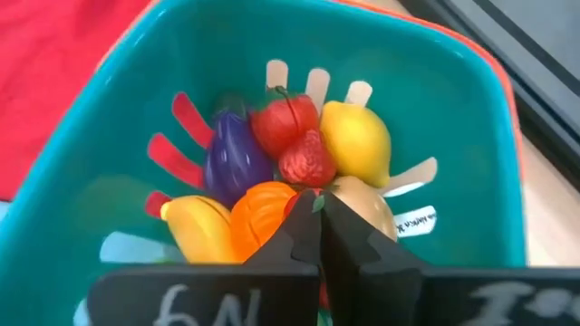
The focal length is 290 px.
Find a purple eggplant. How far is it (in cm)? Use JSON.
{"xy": [238, 164], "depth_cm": 17.4}
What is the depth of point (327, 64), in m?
0.176
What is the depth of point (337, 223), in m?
0.080
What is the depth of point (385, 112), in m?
0.182
